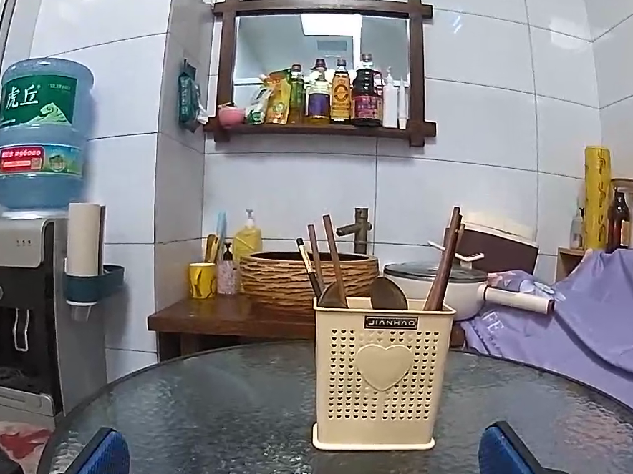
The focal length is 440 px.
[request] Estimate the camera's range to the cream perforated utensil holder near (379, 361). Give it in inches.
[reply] 16.9
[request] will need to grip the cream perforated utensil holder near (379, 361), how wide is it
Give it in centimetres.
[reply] 13.1
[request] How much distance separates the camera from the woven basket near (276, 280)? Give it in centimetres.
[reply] 108.3
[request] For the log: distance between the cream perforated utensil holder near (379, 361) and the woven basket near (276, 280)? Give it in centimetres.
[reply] 67.8
